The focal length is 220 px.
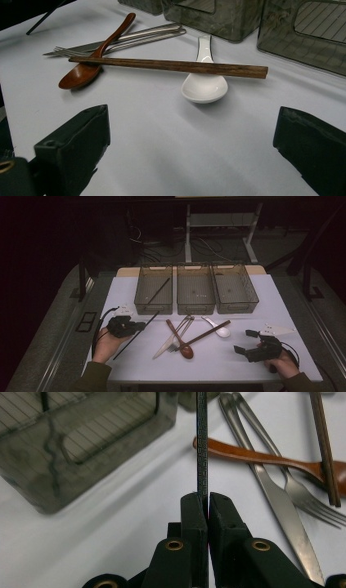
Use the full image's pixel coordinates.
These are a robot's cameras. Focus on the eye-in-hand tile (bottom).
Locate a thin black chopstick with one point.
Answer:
(202, 437)

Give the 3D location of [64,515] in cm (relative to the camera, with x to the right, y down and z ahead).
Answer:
(-8.6, 2.0, 17.6)

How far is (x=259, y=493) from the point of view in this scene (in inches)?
7.66

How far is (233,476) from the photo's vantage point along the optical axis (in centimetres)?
20.4

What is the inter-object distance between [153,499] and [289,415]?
0.197 m

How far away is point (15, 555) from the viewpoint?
15.9 cm

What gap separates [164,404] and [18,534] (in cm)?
15.5

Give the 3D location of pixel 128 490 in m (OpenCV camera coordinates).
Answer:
(-0.038, 0.001, 0.191)

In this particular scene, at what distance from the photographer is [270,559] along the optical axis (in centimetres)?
6.2

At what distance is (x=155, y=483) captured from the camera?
19.6 centimetres

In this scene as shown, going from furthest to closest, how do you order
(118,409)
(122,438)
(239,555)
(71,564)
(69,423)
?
1. (118,409)
2. (122,438)
3. (71,564)
4. (69,423)
5. (239,555)

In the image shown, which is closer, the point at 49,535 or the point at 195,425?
the point at 49,535

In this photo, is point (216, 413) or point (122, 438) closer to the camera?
point (122, 438)

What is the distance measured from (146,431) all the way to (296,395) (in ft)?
0.698

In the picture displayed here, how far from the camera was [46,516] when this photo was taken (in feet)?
0.573

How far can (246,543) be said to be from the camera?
70mm

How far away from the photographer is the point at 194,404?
0.762ft

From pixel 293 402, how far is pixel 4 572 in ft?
1.105
